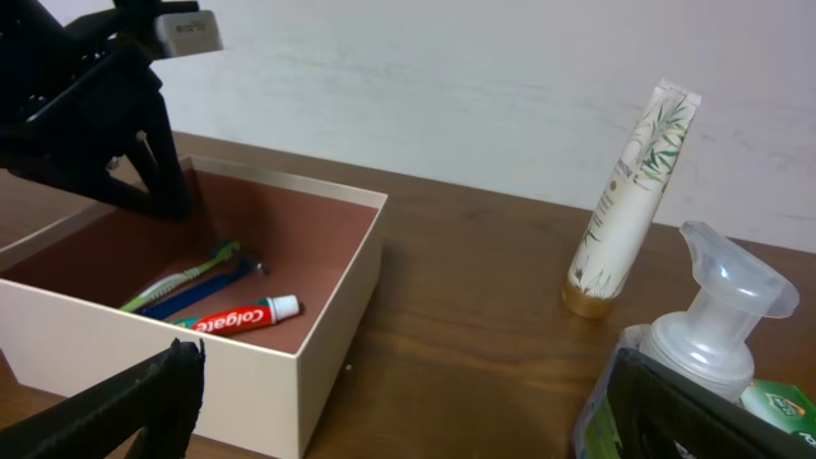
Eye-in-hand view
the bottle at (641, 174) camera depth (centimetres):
31.3
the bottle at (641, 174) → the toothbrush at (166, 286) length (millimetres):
386
